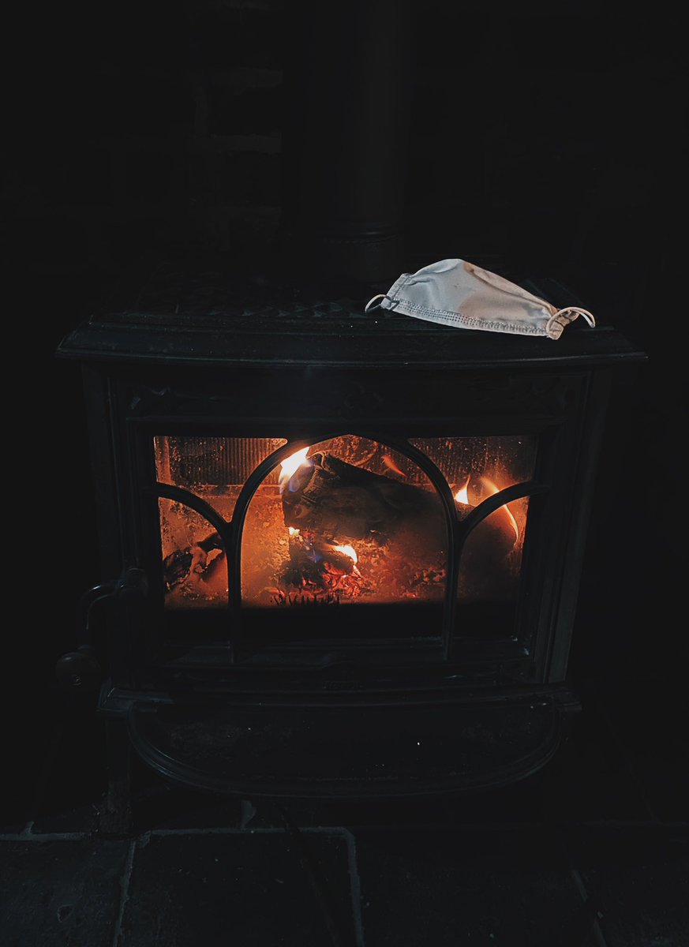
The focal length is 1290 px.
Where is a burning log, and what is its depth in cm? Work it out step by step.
Pixel: (360, 505)
Endpoints: (284, 488), (445, 524)
Size in pixels = √((445 − 284)² + (524 − 488)²) = 165 px
Actual size ≈ 16.6 cm
Depth = focal length × actual size / size in pixels = 1290 × 16.6 / 165 = 129.8 cm
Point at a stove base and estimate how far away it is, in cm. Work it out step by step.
Pixel: (342, 743)
Endpoints: (112, 743), (559, 739)
Size in pixels = √((559 − 112)² + (743 − 739)²) = 447 px
Actual size ≈ 44.8 cm
Depth = focal length × actual size / size in pixels = 1290 × 44.8 / 447 = 129.3 cm
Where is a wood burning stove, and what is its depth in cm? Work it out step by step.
Pixel: (333, 539)
Endpoints: (63, 349), (574, 705)
Size in pixels = √((574 − 63)² + (705 − 349)²) = 623 px
Actual size ≈ 61.7 cm
Depth = focal length × actual size / size in pixels = 1290 × 61.7 / 623 = 127.8 cm
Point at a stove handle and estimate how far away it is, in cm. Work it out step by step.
Pixel: (86, 636)
Endpoints: (65, 687), (131, 568)
Size in pixels = √((131 − 65)² + (687 − 568)²) = 136 px
Actual size ≈ 13.4 cm
Depth = focal length × actual size / size in pixels = 1290 × 13.4 / 136 = 127.1 cm
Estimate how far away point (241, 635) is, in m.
1.302
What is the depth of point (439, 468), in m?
1.263
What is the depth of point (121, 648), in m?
1.297
